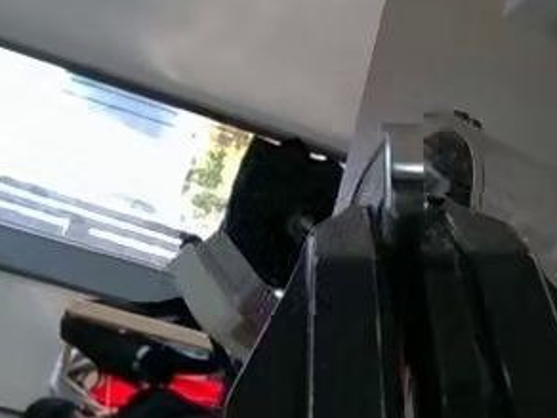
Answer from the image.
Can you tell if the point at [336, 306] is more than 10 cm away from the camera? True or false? False
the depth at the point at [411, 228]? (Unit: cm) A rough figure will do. 8
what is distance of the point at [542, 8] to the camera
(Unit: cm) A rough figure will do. 43
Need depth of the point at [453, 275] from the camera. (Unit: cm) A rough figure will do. 7
